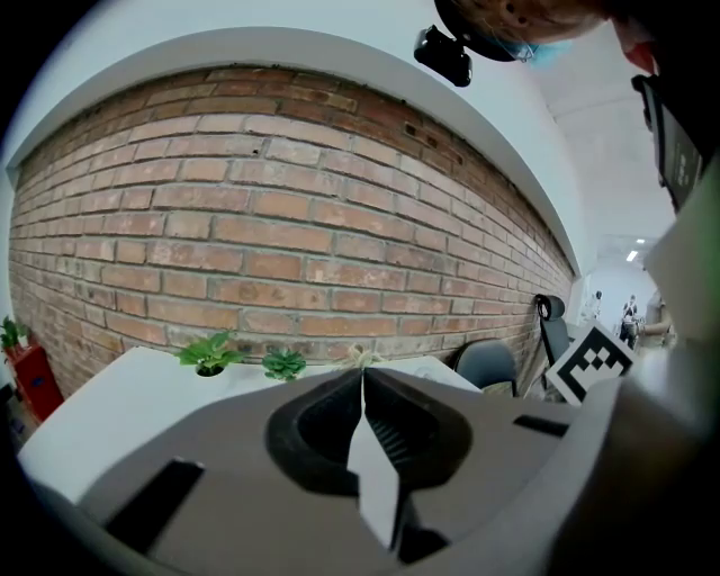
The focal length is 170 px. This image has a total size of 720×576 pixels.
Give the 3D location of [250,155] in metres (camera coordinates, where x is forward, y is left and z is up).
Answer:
(0.246, 0.215, 0.257)

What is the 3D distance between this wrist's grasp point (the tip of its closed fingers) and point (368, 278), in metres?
0.27

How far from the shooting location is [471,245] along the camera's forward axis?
46.8cm

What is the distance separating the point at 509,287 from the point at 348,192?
73.9cm

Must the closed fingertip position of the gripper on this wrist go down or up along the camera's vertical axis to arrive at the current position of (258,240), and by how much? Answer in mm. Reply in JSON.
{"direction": "up", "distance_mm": 141}

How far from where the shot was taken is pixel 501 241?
1.727 feet

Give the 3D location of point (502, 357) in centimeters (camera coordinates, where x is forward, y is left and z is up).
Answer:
(53.7, -56.7, -28.0)

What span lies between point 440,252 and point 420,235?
81mm

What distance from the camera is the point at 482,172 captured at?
0.45 m

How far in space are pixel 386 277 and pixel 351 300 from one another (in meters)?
0.10

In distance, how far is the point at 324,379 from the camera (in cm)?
8.9

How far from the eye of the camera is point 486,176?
1.495 feet

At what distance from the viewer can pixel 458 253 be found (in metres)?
0.45

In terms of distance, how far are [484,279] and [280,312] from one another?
2.045 feet

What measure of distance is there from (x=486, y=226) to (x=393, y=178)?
0.38m

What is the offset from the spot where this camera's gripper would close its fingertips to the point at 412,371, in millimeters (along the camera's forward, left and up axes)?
(275, -119, -155)

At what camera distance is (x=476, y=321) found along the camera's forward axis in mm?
533

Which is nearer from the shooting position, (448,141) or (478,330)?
(448,141)

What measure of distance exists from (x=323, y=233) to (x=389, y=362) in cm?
34.9

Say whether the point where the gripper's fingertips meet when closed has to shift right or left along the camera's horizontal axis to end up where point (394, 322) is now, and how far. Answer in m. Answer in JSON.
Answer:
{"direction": "right", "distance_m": 0.074}

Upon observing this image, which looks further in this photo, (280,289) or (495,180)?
(495,180)

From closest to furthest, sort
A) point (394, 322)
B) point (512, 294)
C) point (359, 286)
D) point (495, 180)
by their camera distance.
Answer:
point (359, 286), point (394, 322), point (495, 180), point (512, 294)

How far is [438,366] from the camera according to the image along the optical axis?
41.6 cm

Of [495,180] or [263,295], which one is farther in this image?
[495,180]

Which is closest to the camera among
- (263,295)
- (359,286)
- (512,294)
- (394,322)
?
(263,295)

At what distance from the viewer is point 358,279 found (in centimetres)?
36.0

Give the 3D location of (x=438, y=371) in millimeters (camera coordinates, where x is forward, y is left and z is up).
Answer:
(391, -200, -218)
